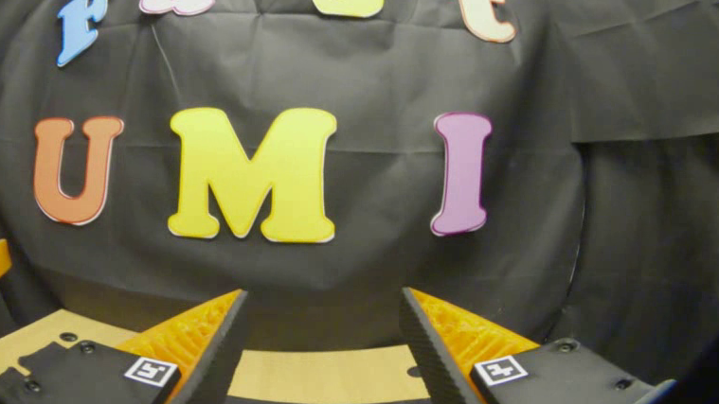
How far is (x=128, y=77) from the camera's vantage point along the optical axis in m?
0.544

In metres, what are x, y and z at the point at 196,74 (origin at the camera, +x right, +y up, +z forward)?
(-0.384, 0.340, 0.595)

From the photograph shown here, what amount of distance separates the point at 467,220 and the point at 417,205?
0.154m

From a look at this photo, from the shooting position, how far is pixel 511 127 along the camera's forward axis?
0.797m

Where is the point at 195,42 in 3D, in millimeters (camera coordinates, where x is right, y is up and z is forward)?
(-402, 446, 584)

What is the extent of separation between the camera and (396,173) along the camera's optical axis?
2.273 feet

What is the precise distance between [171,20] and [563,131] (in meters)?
1.251

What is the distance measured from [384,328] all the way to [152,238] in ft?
2.000

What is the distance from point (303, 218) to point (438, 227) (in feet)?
1.052

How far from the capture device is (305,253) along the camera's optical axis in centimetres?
64.4

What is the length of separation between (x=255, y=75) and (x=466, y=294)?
83.8 cm

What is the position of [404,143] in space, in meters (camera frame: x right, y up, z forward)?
(0.107, 0.154, 0.704)

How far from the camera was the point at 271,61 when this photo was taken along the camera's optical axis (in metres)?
0.644

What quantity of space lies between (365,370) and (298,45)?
0.920 m

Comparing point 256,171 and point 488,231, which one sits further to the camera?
point 488,231

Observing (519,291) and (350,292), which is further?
(519,291)

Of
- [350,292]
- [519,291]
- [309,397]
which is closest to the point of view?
[309,397]

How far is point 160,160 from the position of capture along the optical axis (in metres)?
0.585

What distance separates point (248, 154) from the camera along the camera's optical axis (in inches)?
24.84

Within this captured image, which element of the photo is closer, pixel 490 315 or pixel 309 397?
pixel 309 397

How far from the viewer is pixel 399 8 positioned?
29.94 inches

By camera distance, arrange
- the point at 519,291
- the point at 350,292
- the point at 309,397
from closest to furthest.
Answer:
the point at 309,397
the point at 350,292
the point at 519,291

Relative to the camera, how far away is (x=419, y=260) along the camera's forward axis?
2.362 ft
